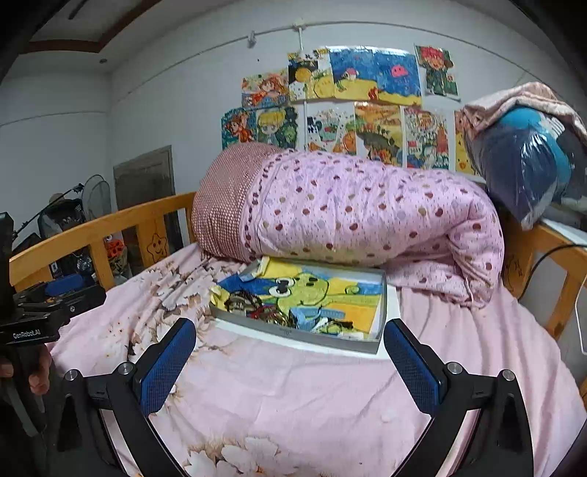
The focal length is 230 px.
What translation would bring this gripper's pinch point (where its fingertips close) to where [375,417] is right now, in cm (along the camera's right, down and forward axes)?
(11.1, 17.3, 9.3)

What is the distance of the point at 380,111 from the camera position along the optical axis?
956 mm

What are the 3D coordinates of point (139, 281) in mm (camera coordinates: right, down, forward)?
(-414, 71, 518)

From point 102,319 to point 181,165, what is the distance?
1353 millimetres

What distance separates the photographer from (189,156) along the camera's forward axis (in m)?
1.368

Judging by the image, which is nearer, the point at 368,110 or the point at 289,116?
the point at 368,110

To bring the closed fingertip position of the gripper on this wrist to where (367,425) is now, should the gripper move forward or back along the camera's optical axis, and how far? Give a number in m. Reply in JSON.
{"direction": "forward", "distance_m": 0.083}

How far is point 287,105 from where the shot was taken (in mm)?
1077

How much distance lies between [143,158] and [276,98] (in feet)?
4.038

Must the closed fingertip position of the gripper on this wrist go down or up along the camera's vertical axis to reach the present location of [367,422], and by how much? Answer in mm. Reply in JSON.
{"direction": "down", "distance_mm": 176}

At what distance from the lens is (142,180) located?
61.60 inches

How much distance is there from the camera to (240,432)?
215 millimetres

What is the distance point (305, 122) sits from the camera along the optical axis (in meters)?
1.093

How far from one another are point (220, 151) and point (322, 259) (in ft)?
3.699

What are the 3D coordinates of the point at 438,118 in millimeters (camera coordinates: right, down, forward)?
(818, -754, 861)

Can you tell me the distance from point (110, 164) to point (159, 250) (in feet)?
6.284

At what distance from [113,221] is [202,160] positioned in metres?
1.030

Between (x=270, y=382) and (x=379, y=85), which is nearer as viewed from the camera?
(x=270, y=382)

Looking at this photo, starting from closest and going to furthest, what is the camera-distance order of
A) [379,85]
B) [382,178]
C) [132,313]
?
[132,313] < [382,178] < [379,85]

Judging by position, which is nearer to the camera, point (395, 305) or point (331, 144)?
point (395, 305)

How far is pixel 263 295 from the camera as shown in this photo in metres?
0.525

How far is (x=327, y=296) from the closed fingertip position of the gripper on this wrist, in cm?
39.1

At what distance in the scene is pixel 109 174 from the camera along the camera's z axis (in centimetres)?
167.1

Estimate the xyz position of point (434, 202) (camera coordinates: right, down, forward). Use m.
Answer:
(0.305, -0.112, 0.397)

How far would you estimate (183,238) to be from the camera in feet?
5.540

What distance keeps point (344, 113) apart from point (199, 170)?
100.0cm

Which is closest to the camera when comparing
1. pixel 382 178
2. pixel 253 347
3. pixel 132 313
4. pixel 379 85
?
pixel 253 347
